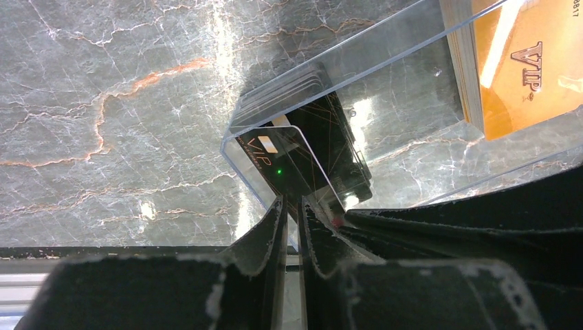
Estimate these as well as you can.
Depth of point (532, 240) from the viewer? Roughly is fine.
3 in

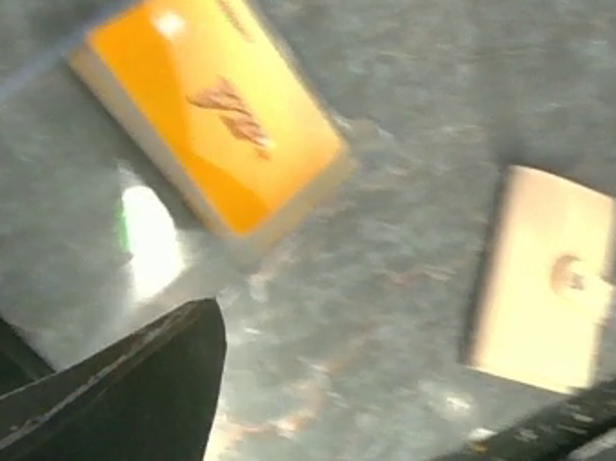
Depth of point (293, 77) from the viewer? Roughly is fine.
12 in

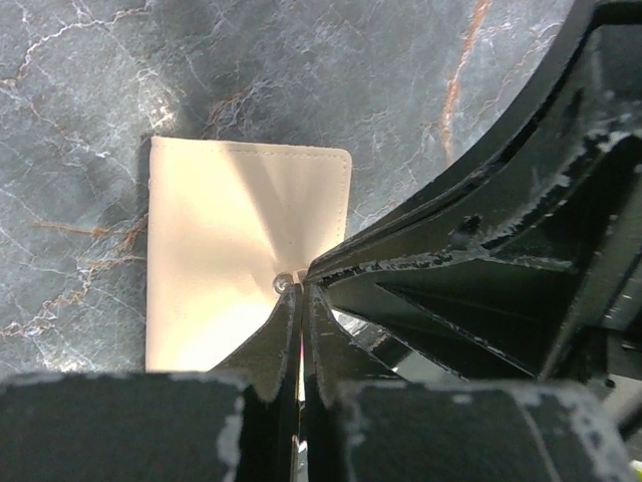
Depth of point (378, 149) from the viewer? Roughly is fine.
8 in

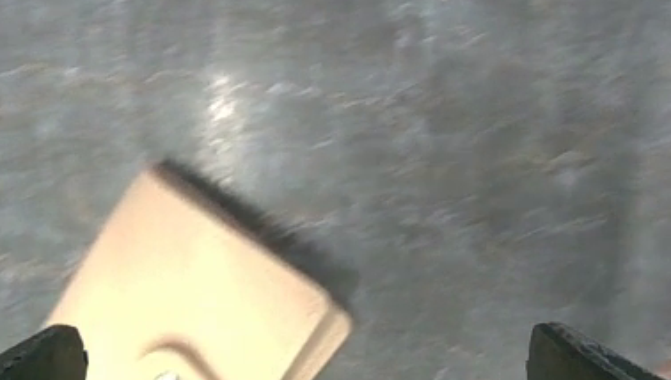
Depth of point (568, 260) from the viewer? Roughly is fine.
9 in

